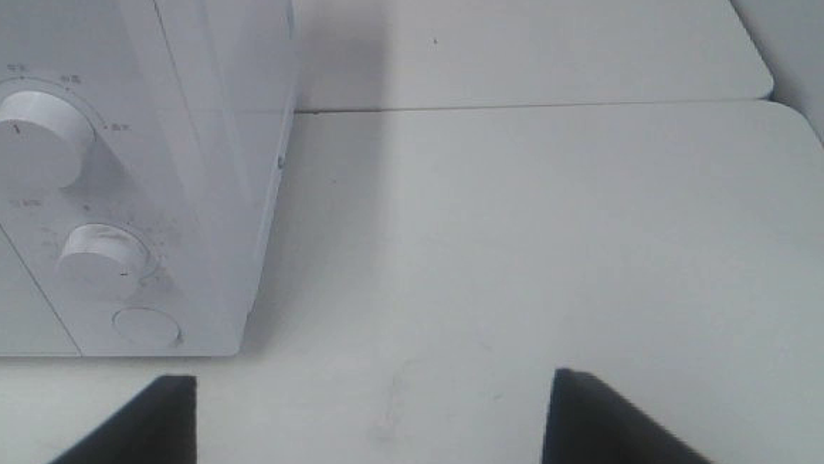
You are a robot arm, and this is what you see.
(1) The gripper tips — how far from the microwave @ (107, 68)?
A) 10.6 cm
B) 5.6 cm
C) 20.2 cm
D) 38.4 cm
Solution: C)
